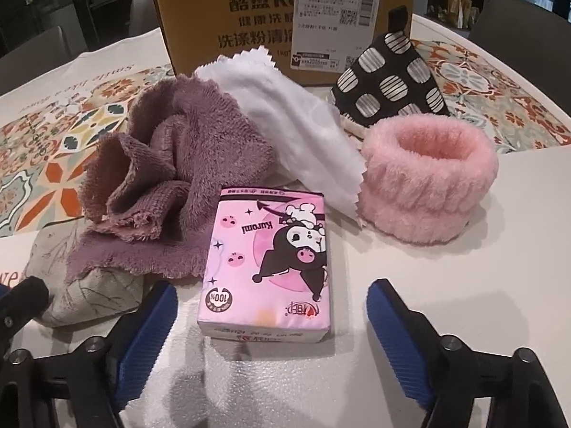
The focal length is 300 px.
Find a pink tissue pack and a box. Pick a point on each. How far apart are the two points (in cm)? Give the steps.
Pink tissue pack: at (265, 280), depth ≈ 11.1 cm
Box: at (223, 0), depth ≈ 20.2 cm
Offset in the image plane ≈ 20.3 cm
Depth offset = 20.2 − 11.1 = 9.1 cm
Distance = √(offset in the image plane² + depth offset²) = √(20.3² + 9.1²) = 22.2 cm
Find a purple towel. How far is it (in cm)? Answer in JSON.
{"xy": [153, 181], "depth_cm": 14.8}
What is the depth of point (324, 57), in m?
0.243
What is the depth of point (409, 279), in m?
0.134
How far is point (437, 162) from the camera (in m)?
0.116
